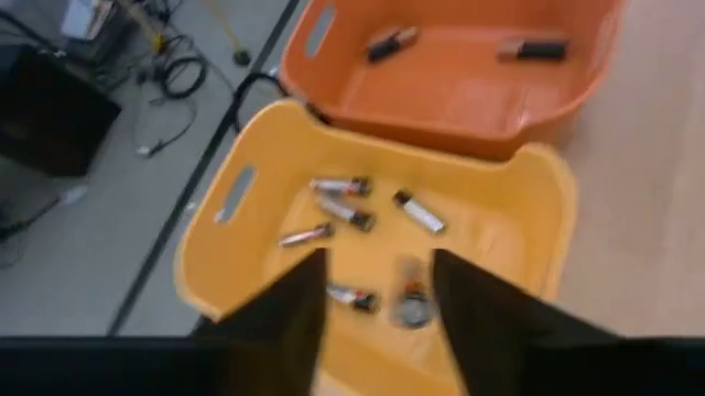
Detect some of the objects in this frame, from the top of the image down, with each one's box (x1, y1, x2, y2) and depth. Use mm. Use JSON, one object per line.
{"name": "orange plastic bin", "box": [281, 0, 623, 160], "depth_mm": 289}
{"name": "battery", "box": [367, 26, 419, 64], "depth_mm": 320}
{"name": "battery", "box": [498, 40, 568, 62], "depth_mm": 272}
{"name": "black cable", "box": [155, 56, 208, 100], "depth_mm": 1940}
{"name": "black cable", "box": [230, 72, 290, 133], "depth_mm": 1638}
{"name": "black cable", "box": [133, 98, 198, 158], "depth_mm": 1740}
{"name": "yellow plastic bin", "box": [176, 100, 576, 395], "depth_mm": 229}
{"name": "battery", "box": [310, 177, 371, 197], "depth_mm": 271}
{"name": "battery", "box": [393, 190, 446, 234], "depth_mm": 259}
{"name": "battery", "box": [316, 195, 376, 232], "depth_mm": 262}
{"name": "black cable", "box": [0, 197, 61, 244], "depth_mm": 1928}
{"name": "battery", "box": [280, 222, 334, 248], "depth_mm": 275}
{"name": "battery", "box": [326, 283, 379, 314], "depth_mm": 243}

